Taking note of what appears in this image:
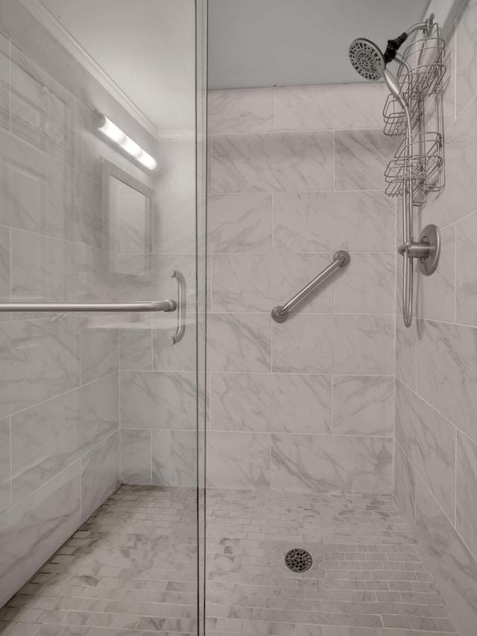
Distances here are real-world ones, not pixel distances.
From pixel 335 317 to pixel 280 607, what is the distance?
1.19m

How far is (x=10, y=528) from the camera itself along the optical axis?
0.88 meters

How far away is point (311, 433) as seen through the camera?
6.71 ft

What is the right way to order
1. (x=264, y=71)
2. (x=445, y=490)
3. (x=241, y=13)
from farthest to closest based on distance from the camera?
(x=264, y=71) → (x=241, y=13) → (x=445, y=490)

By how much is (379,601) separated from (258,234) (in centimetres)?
151

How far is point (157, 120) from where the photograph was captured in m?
0.88

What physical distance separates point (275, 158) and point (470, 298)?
1.23m

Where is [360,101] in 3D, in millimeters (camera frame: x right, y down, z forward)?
(565, -1004, 1987)

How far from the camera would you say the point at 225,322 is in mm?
2082

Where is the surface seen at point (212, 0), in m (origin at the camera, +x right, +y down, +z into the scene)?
(-0.09, -1.10, 1.49)

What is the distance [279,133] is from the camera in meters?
2.03

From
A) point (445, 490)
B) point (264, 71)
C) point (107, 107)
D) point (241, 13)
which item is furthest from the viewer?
point (264, 71)

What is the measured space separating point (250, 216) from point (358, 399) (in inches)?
39.9

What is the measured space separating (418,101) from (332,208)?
1.87 feet

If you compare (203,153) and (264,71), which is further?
(264,71)

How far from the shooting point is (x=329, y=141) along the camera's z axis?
6.56 ft

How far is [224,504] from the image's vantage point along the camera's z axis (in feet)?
6.26

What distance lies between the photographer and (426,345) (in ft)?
4.96

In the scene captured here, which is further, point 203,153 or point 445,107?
point 445,107

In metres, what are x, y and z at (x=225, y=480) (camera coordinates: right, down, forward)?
(-0.06, 0.80, 2.10)

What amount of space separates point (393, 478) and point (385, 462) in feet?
0.26

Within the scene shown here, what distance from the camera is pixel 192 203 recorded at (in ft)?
2.99

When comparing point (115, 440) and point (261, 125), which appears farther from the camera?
point (261, 125)
